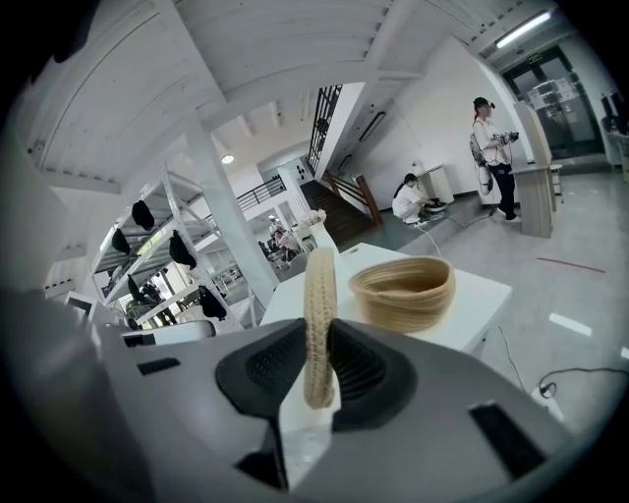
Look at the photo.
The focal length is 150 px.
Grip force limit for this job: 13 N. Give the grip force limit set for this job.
13 N

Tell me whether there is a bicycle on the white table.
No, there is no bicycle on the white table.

Who's farther from the camera here, the woven box at <403, 290> or the spot at <280, 126>?
the spot at <280, 126>

depth from camera for the woven lid at <316, 315>
Answer in feet.
0.3 ft

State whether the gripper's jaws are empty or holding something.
The gripper's jaws are holding something.

So how far away from us is the spot at <257, 171> in this picture? Answer in feet.
18.8 ft

I want the one farther from the camera, the spot at <418, 200> or the spot at <280, 144>.
the spot at <280, 144>

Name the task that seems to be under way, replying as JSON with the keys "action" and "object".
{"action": "holding and moving with a gripper", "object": "woven tan item"}

